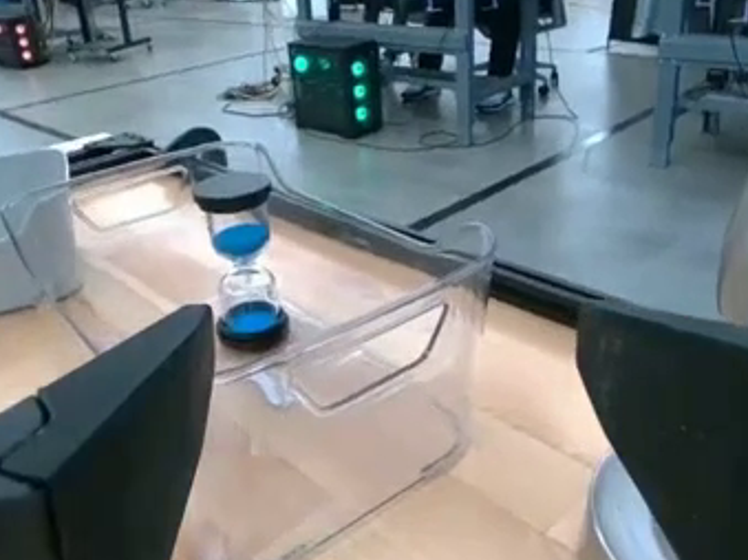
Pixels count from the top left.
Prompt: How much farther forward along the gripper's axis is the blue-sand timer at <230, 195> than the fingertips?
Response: 0.288 metres

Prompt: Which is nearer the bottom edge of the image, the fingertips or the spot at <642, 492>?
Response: The spot at <642, 492>

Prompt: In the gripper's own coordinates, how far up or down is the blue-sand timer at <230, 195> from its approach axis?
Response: 0.076 metres down

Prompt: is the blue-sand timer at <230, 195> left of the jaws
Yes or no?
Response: Yes

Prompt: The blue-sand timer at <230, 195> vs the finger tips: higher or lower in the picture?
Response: Higher

